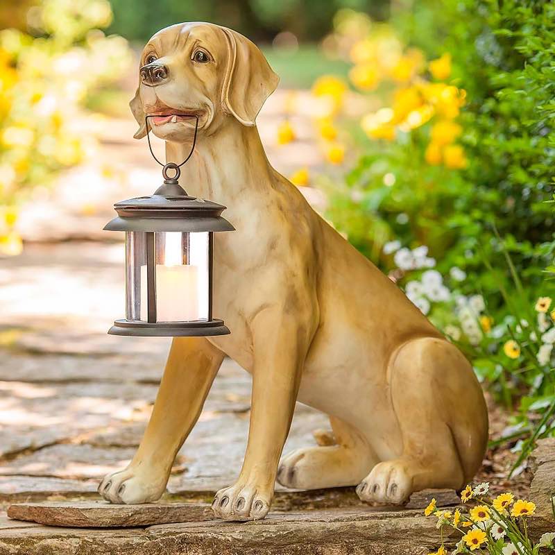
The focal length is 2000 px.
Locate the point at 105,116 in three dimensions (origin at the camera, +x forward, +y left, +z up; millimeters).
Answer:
(25906, 2228, 2084)

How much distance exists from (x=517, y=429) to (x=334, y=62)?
34.3 metres

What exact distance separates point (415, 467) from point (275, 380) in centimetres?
62

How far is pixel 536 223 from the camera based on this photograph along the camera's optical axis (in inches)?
360

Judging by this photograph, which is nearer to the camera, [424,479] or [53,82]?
[424,479]

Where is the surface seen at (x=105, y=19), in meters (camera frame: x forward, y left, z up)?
(21.42, 1.84, 2.75)

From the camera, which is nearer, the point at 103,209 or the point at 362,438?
the point at 362,438

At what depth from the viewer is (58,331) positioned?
1126cm

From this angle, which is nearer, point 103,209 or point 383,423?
point 383,423

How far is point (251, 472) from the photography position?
16.7 feet

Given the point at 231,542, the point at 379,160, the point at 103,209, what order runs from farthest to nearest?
the point at 103,209
the point at 379,160
the point at 231,542

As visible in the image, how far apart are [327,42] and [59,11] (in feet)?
113

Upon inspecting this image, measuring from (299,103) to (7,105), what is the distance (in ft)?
43.8

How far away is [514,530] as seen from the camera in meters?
4.68

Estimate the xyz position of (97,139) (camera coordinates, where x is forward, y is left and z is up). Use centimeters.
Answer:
(2064, 185, 142)

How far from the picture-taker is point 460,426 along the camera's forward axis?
5793 millimetres

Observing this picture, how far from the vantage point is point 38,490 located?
6.35 meters

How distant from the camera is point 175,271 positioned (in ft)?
16.4

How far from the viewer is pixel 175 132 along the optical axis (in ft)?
16.6

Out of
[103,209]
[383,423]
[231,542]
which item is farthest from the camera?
[103,209]

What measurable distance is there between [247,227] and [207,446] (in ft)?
8.26

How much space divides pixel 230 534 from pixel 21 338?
6.07 metres

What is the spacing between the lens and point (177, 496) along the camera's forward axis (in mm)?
6320
